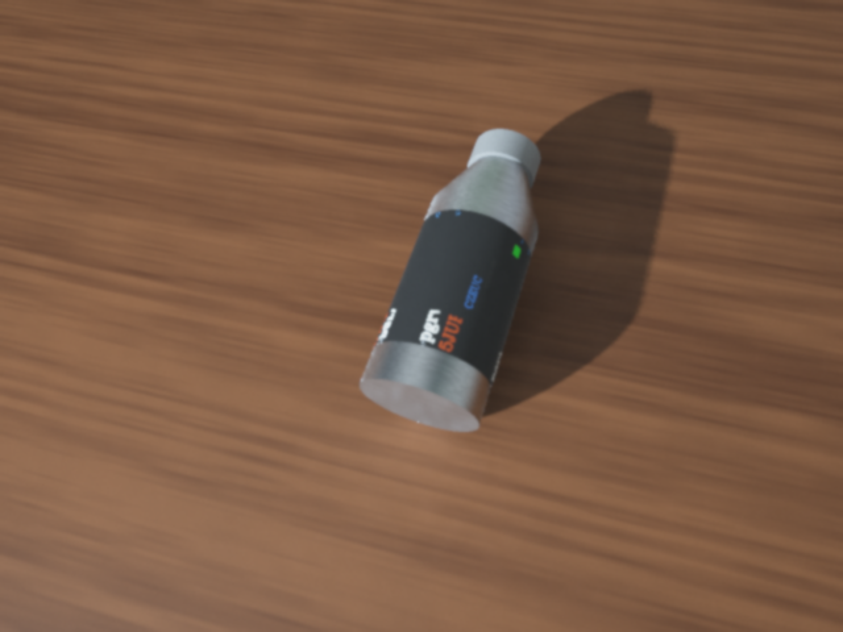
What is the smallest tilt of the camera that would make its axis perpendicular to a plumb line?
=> roughly 64 degrees
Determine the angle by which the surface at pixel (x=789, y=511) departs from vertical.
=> roughly 90 degrees
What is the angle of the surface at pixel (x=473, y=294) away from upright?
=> roughly 67 degrees
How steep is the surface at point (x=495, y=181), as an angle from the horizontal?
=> roughly 24 degrees
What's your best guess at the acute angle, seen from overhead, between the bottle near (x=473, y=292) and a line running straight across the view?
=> roughly 71 degrees
